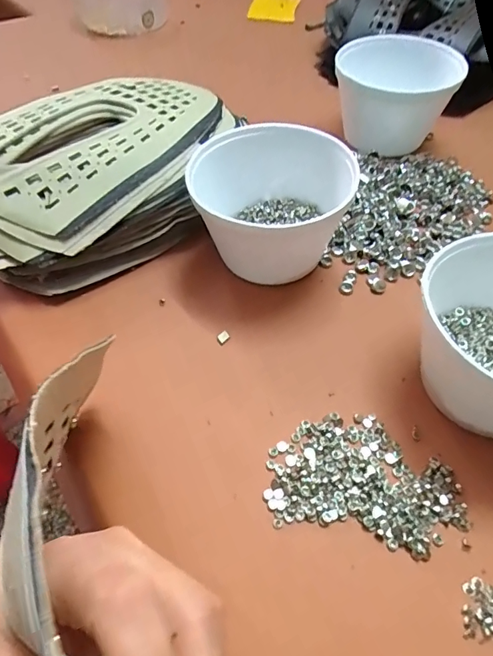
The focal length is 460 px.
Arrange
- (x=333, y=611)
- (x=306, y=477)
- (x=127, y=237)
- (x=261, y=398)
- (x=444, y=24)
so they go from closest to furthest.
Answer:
(x=333, y=611), (x=306, y=477), (x=261, y=398), (x=127, y=237), (x=444, y=24)

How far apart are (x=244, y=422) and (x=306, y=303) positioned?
4.72 inches

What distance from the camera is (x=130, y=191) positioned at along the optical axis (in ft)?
1.189

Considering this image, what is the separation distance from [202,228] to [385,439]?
0.770 feet

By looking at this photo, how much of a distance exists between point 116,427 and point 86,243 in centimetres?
14.6

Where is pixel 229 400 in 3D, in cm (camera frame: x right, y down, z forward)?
(-1.2, 4.9, 31.2)

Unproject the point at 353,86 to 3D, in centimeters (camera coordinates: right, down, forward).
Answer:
(10.5, -23.9, 45.3)

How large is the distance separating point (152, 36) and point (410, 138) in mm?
455

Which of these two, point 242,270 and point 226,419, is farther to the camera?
point 242,270

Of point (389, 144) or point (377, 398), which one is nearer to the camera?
point (377, 398)

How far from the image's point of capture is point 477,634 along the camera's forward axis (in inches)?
9.24

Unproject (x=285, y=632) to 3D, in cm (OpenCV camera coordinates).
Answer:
(2.0, 15.8, 23.8)

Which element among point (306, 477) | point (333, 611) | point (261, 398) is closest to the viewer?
point (333, 611)

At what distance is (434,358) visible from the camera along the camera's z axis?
1.050 feet

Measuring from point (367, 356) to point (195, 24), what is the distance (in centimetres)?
67.5

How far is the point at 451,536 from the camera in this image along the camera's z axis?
0.263 metres

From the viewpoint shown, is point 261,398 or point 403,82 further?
point 403,82

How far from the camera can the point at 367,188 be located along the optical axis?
439 millimetres

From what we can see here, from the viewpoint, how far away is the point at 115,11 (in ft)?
2.099

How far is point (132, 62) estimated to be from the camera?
75.3 centimetres

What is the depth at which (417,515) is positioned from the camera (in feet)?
0.879

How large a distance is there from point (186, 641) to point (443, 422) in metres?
0.228

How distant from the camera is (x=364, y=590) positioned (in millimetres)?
248
